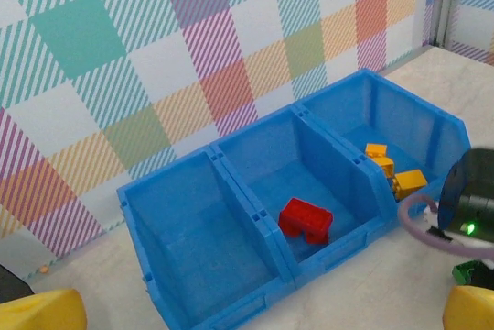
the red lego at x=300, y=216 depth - 498 millimetres
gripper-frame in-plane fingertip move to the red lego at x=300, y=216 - right 56 millimetres, down 202 millimetres
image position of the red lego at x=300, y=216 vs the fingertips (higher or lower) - higher
